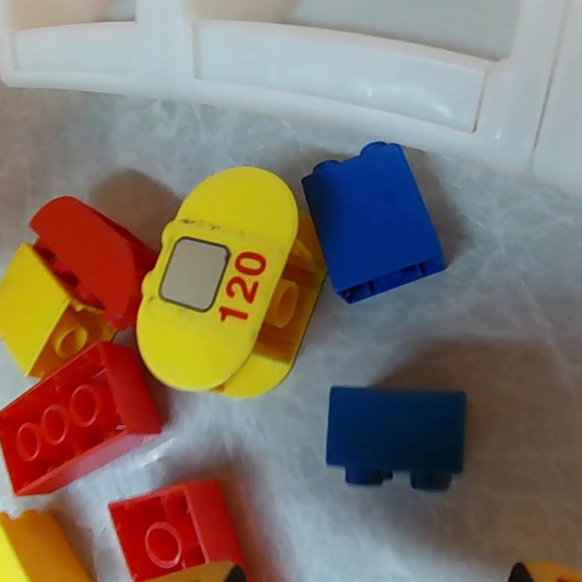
Q1. Quick question: the yellow lego at pixel (27, 567) or the blue brick at pixel (378, 236), which is farther from the gripper's fingertips?
A1. the yellow lego

Q2. For a robot that picked up the blue brick at pixel (378, 236), which way would it carry it to reach the red lego at pixel (91, 410), left or right in the frame?
A2. left

Q3. Which way in the image, up or down, should the robot move the blue brick at pixel (378, 236) to put it at the red lego at pixel (91, 410)?
A3. down

